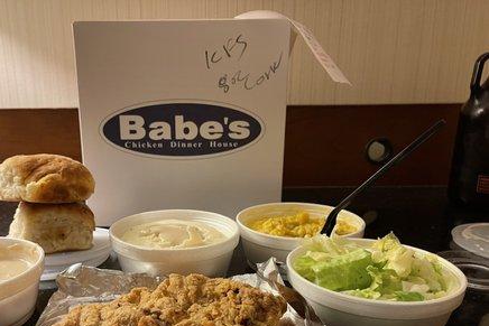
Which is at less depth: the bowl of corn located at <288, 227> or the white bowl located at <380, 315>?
white bowl

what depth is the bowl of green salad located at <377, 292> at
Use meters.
0.573

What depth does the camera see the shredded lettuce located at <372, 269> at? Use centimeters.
59.2

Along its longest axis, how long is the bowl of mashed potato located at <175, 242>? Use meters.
0.104

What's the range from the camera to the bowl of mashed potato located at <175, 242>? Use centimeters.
68.4

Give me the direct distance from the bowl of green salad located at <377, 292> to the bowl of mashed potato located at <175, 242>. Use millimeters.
183

